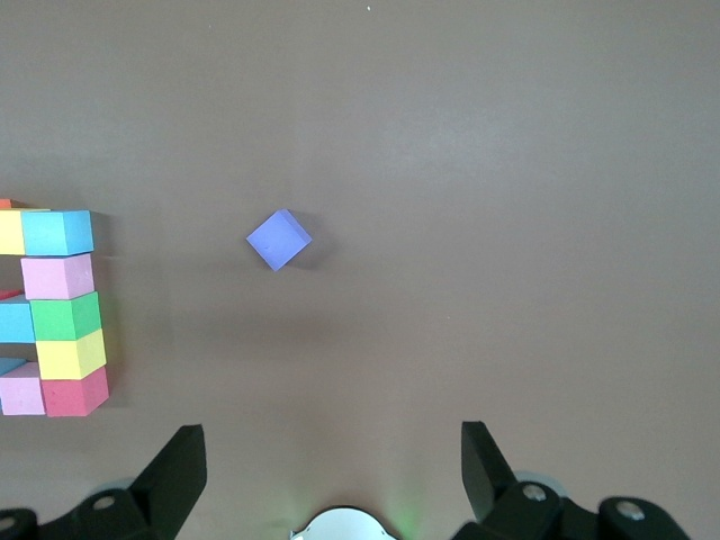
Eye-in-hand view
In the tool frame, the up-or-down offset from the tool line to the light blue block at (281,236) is 5.7cm up.
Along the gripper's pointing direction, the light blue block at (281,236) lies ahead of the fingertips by 43.4cm.
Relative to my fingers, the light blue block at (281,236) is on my left.
